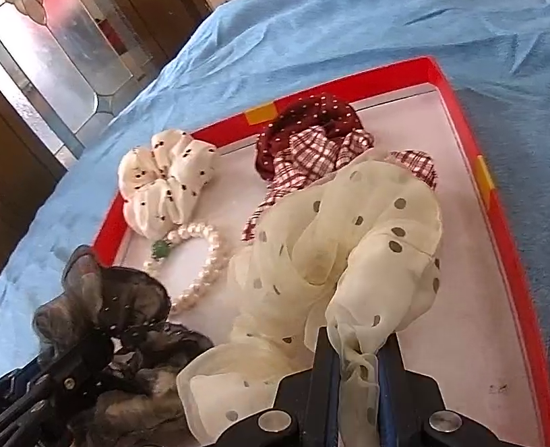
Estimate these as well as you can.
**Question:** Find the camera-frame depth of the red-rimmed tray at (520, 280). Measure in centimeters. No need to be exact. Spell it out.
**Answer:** Thirteen centimetres

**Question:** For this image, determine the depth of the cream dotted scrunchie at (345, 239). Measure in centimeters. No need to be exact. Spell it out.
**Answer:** Twelve centimetres

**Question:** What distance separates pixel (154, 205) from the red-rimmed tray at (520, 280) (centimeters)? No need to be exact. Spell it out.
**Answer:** Twenty-three centimetres

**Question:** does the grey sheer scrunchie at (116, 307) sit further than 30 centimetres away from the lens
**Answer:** Nope

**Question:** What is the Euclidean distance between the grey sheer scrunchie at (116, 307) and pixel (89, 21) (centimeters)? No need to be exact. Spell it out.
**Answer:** Ninety-four centimetres

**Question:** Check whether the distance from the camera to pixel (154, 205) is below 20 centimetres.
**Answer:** Nope

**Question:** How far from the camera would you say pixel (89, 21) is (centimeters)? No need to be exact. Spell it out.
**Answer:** Eighty-six centimetres

